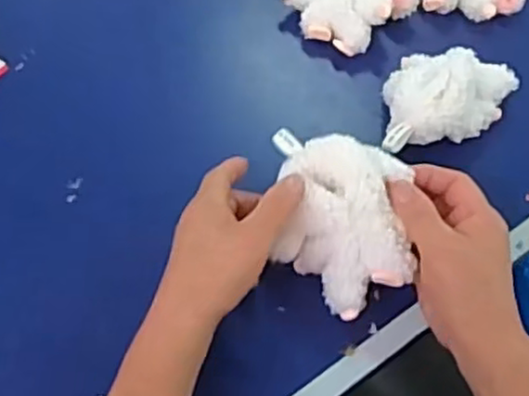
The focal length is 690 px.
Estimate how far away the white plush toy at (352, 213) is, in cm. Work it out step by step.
Endpoints: (343, 134), (343, 321)
Real size ≈ 13.5 cm
Size in the image = 321 - 134 = 187 px
Depth = focal length · real size / size in the image = 690 · 13.5 / 187 = 49.8 cm
